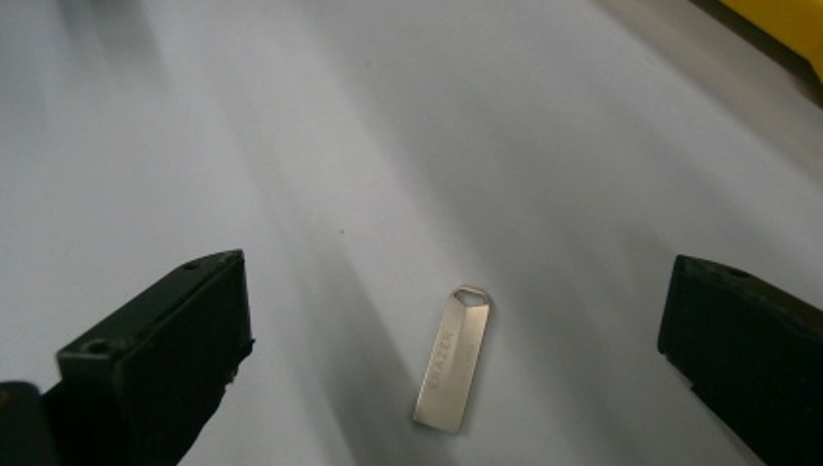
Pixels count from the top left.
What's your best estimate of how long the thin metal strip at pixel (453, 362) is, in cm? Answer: 3.9 centimetres
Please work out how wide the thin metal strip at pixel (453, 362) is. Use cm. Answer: 1.1 centimetres
